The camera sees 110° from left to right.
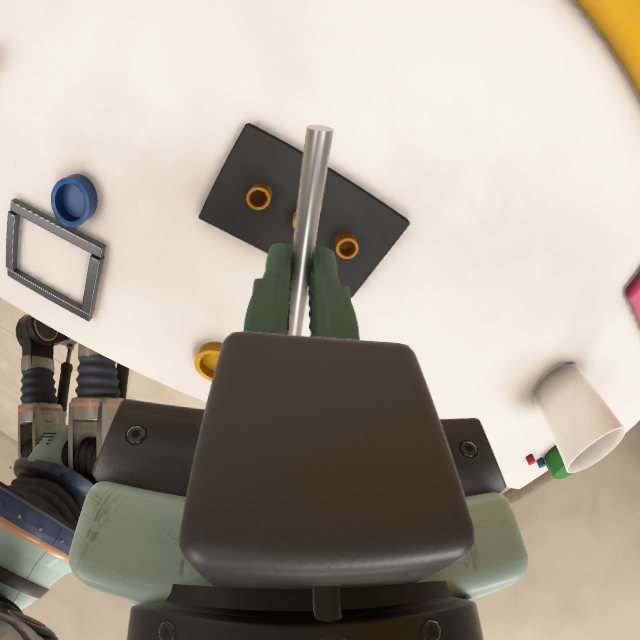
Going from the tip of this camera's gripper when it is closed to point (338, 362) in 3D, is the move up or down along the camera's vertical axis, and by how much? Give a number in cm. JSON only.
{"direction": "down", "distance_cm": 3.6}

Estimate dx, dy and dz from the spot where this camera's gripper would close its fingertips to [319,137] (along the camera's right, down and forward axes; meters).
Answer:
(0.010, -0.035, -0.060)

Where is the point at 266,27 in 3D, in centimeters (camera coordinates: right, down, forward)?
(-3.6, -19.4, 15.8)

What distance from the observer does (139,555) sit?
3.6cm

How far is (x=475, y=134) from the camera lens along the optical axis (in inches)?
8.02

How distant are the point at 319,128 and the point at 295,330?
0.10 metres

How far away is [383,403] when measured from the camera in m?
0.04

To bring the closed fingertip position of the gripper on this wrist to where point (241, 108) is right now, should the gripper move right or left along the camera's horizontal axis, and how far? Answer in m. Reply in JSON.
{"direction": "left", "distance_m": 0.044}

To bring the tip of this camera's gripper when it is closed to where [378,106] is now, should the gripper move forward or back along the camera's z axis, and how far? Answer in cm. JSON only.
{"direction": "forward", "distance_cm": 2.9}

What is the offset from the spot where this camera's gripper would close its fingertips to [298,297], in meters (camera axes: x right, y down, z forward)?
(-0.001, 0.019, -0.004)

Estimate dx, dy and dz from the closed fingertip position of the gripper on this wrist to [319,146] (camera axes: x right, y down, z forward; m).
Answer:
(0.010, -0.032, -0.057)

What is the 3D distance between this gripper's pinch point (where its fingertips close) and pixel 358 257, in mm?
97

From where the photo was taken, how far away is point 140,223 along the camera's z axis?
0.775ft

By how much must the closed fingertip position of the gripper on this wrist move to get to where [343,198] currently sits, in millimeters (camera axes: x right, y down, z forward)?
(26, -56, 59)

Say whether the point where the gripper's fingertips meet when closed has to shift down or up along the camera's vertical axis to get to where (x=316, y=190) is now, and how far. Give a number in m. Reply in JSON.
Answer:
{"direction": "up", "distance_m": 0.020}

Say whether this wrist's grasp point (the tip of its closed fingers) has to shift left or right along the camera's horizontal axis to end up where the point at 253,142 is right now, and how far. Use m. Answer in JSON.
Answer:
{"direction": "left", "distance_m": 0.035}

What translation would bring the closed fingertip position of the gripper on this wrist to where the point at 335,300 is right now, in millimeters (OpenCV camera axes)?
(15, 23, -44)

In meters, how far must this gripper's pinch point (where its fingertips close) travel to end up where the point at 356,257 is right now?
0.10
